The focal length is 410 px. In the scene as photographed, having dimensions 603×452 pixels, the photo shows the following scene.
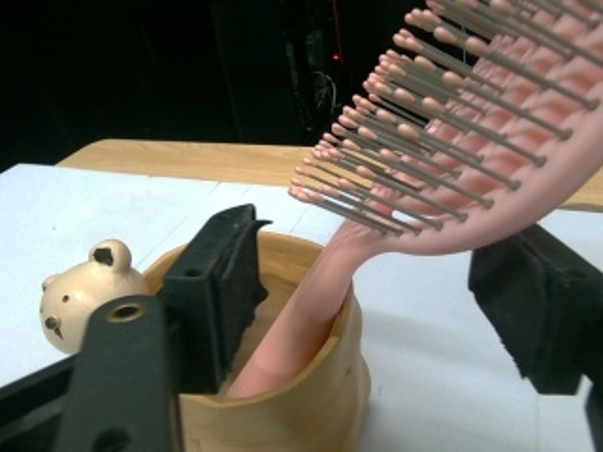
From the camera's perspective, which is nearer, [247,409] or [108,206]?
[247,409]

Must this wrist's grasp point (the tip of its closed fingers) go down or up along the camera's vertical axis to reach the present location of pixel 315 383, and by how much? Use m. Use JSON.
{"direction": "down", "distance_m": 0.034}

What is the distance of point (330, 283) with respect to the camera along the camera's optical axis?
11.0 centimetres

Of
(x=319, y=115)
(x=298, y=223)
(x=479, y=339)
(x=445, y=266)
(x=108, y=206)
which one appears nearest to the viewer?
(x=479, y=339)

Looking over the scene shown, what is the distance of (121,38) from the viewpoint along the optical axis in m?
1.187

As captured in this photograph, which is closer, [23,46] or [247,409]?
[247,409]

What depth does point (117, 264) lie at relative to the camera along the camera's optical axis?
0.110m

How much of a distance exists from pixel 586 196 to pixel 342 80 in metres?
1.747

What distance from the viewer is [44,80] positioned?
1.131 meters

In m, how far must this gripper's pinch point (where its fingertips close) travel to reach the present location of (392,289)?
0.113

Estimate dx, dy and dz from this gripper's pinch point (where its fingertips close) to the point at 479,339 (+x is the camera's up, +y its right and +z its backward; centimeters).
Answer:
(-4.6, 6.4, -7.0)

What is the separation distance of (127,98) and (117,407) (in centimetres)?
138.1

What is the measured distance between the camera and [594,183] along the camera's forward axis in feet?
0.908

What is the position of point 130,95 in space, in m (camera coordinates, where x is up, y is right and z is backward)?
(0.396, -0.511, -1.273)

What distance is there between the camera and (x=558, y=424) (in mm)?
146

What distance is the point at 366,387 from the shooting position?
0.153 m

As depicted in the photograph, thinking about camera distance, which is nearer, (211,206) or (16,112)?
(211,206)

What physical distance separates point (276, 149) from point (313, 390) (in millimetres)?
324

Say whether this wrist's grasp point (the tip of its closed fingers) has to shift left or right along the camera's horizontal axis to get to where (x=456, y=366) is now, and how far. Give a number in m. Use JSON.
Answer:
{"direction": "right", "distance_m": 0.050}

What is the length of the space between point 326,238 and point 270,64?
127.4 cm

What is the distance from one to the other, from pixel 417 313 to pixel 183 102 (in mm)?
1306

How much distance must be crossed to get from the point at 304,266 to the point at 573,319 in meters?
0.089

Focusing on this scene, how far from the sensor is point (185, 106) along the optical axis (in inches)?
53.54

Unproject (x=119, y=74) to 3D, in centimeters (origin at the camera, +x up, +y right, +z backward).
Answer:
(44.3, -52.7, -123.1)

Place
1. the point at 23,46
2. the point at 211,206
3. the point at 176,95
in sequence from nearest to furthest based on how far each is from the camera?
the point at 211,206, the point at 23,46, the point at 176,95

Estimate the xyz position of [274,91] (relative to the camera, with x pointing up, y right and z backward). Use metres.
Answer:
(0.476, -0.093, -1.456)

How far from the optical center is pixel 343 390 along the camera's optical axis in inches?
4.68
